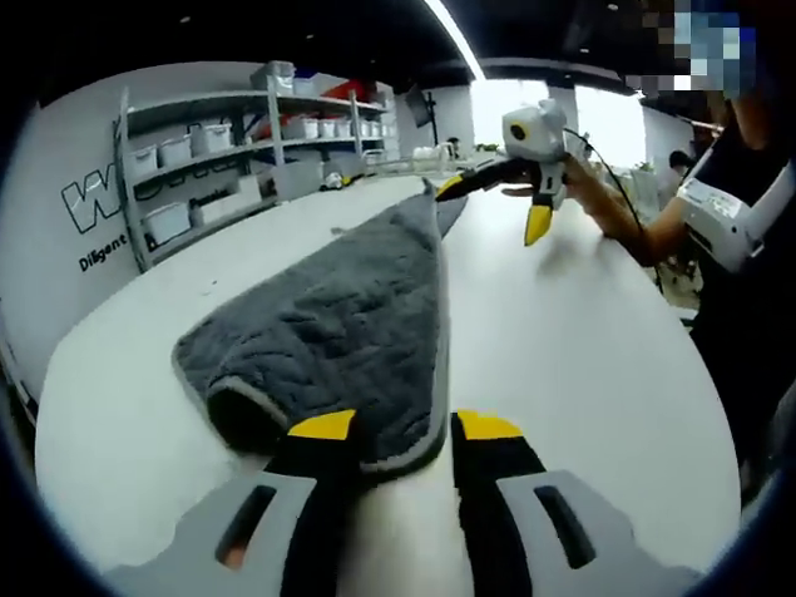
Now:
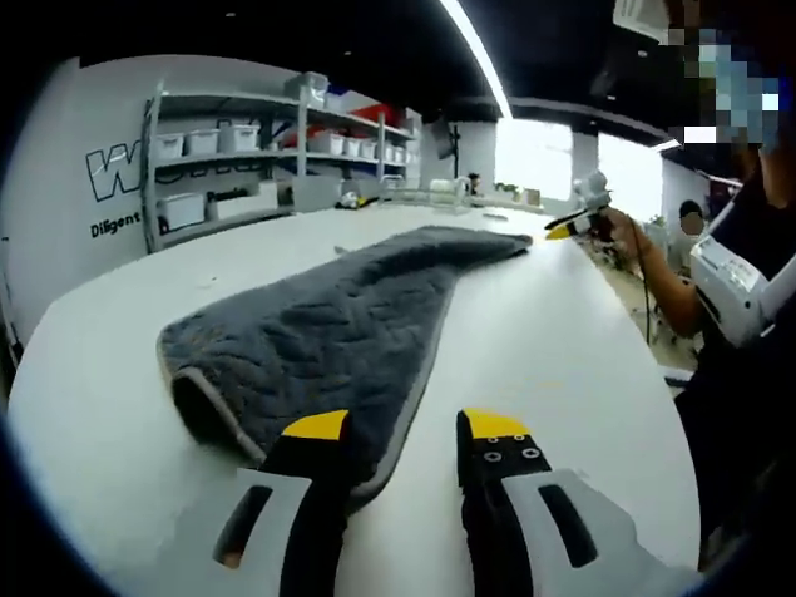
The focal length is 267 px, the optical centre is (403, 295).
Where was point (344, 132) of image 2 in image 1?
[316, 115]
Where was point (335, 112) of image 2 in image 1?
[305, 96]
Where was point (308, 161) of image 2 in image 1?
[285, 149]
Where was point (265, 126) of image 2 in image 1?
[236, 122]
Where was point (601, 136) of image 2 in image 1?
[577, 88]
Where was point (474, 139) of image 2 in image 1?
[449, 104]
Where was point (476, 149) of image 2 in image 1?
[453, 114]
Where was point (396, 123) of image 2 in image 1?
[368, 98]
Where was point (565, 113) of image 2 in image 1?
[539, 69]
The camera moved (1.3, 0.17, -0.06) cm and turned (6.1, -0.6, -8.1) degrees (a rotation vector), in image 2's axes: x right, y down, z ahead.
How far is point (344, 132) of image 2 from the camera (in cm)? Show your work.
Same point in image 1: (316, 115)
Lens distortion: too large to triangulate
Depth ≈ 343.3 cm
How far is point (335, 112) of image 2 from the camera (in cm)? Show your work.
Same point in image 1: (305, 96)
Lens distortion: too large to triangulate
Depth ≈ 245.6 cm
